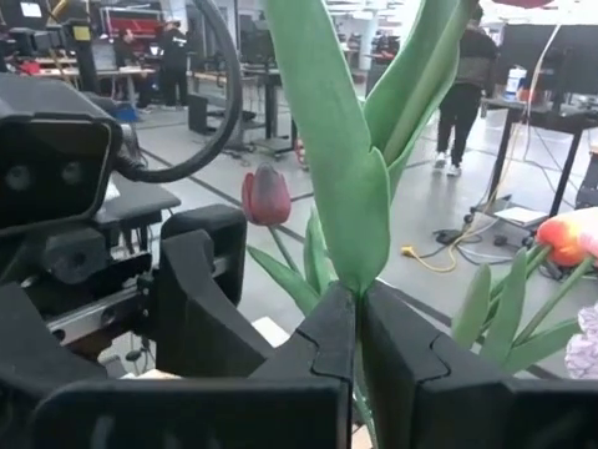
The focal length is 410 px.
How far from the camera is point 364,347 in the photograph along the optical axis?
0.090m

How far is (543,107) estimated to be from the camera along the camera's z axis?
9.315 ft

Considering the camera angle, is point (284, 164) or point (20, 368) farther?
point (284, 164)

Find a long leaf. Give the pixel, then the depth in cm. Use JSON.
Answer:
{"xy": [346, 212], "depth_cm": 10.1}

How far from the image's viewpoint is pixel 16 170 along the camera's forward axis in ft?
0.424

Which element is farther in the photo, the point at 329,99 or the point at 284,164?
the point at 284,164

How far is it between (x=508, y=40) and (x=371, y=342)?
3.674m

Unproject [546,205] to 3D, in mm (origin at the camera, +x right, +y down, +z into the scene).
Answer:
(2063, -161, 3266)

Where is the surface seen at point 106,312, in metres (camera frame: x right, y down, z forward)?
(-0.075, 0.034, 0.161)

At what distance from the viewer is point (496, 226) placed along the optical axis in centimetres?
324.5

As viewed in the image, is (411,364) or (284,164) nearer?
(411,364)

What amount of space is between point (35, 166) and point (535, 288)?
114.36 inches

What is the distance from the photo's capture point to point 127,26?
517.1 centimetres

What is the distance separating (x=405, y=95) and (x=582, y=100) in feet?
11.229

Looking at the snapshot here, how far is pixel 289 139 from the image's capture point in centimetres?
515.7

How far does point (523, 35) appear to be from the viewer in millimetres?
2957

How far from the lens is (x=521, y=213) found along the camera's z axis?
3.237m

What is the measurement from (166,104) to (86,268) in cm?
579.1
